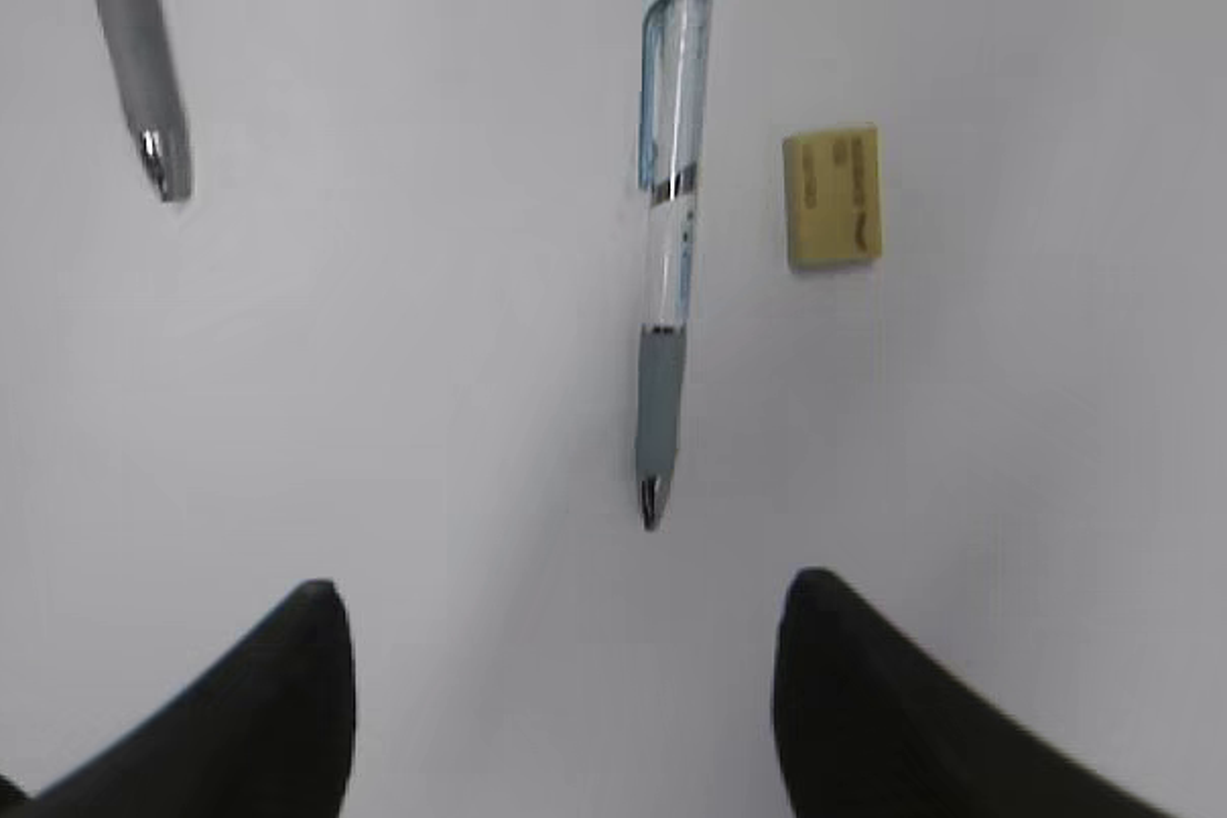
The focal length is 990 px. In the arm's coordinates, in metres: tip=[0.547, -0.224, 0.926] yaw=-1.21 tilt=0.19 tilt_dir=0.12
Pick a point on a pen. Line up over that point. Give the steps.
Pen: at (141, 39)
Going straight down, the gripper lands at: (534, 408)
Error right in the picture ≈ -0.088 m
Error up in the picture ≈ 0.088 m
Picture right, in the arm's axes = (cos(yaw), sin(yaw)) = (cos(-1.21), sin(-1.21)) = (0.353, -0.936)
Picture up, in the arm's axes = (-sin(yaw), cos(yaw)) = (0.936, 0.353)
Move = error right × picture right + error up × picture up = -0.088 × (0.353, -0.936) + 0.088 × (0.936, 0.353) = (0.051, 0.113) m
New position = tip + move = (0.547, -0.224) + (0.051, 0.113) = (0.598, -0.111) m
Length of the move = √(0.051² + 0.113²) = 0.124 m
Lined up already (within 0.02 m)? 0.124 ≥ 0.02, so no
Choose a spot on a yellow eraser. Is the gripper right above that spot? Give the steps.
Yellow eraser: at (831, 167)
Going straight down, the gripper lands at: (534, 408)
Error right in the picture ≈ 0.073 m
Error up in the picture ≈ 0.060 m
Picture right, in the arm's axes = (cos(yaw), sin(yaw)) = (cos(-1.21), sin(-1.21)) = (0.353, -0.936)
Picture up, in the arm's axes = (-sin(yaw), cos(yaw)) = (0.936, 0.353)
Move = error right × picture right + error up × picture up = 0.073 × (0.353, -0.936) + 0.060 × (0.936, 0.353) = (0.082, -0.047) m
New position = tip + move = (0.547, -0.224) + (0.082, -0.047) = (0.629, -0.271) m
Length of the move = √(0.082² + (-0.047)²) = 0.095 m
Lined up (within 0.02 m)? 0.095 ≥ 0.02, so no
